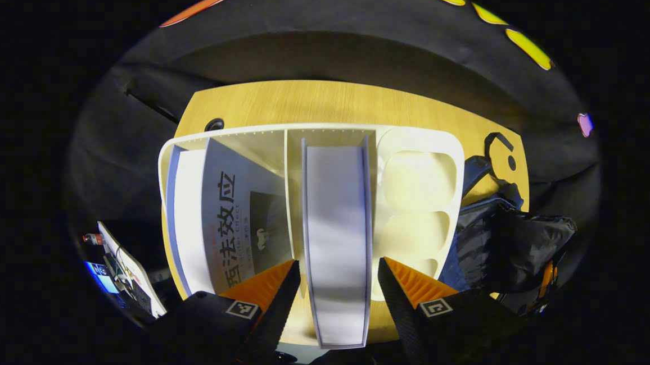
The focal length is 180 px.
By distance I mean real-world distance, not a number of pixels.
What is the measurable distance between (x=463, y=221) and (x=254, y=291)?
12.31 inches

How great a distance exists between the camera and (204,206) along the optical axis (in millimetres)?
78

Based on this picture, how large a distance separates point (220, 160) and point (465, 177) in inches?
15.15

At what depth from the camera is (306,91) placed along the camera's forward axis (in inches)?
12.99

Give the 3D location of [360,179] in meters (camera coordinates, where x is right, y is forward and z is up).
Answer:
(0.017, 0.086, 0.001)

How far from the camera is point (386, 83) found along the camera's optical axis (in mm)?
325

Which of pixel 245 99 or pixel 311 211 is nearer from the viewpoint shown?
pixel 311 211

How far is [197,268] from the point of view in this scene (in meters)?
0.070

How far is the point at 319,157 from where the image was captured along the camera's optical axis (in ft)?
0.286

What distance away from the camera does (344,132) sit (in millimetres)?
140

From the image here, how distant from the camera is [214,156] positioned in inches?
3.43

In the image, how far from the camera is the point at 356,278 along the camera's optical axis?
83mm

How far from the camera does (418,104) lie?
1.114ft

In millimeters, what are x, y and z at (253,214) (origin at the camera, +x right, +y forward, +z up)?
(-62, 142, -31)

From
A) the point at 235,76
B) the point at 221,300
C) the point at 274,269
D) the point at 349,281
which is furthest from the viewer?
the point at 235,76

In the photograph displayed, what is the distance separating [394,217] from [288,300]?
0.117m

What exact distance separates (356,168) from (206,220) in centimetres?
8.5

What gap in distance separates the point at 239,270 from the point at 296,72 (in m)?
0.401

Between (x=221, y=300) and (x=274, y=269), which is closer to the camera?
(x=221, y=300)

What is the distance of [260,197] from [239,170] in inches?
1.83

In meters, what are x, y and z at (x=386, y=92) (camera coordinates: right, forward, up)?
(0.134, 0.339, 0.234)

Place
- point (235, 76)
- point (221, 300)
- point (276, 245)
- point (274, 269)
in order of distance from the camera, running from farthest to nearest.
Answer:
point (235, 76) → point (276, 245) → point (274, 269) → point (221, 300)

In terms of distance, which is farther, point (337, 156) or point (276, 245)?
point (276, 245)
